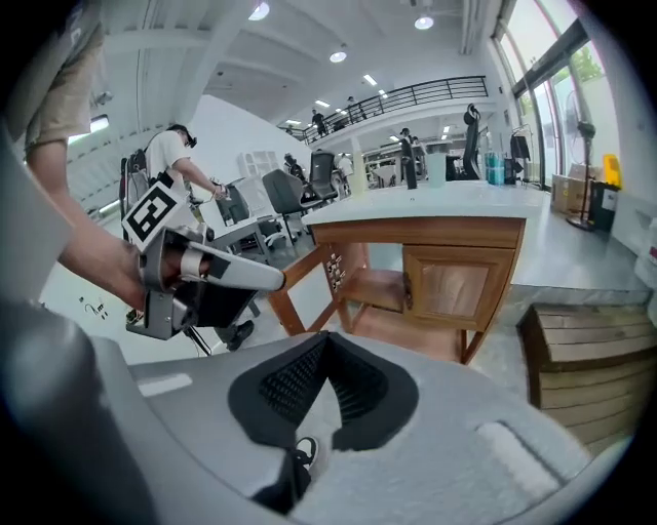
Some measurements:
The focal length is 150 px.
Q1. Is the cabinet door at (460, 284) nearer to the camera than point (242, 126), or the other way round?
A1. cabinet door at (460, 284)

